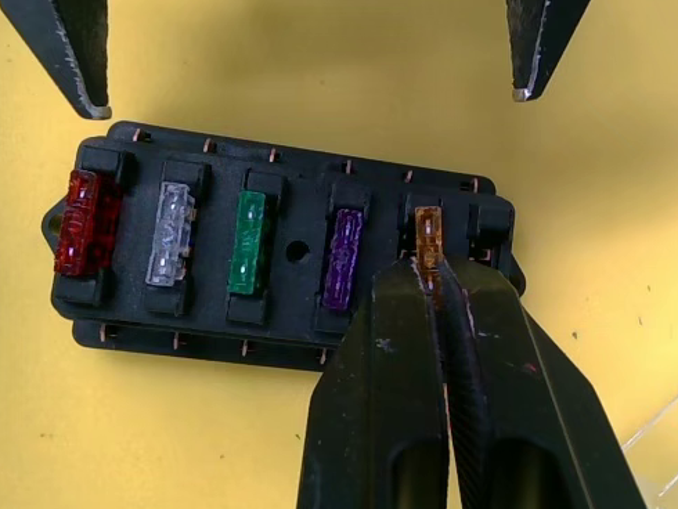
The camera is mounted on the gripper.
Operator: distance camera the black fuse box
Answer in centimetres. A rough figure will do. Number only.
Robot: 12
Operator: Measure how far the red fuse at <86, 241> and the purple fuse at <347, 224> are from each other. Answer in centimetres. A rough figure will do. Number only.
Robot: 5
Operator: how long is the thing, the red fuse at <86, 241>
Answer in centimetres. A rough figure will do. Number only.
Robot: 2
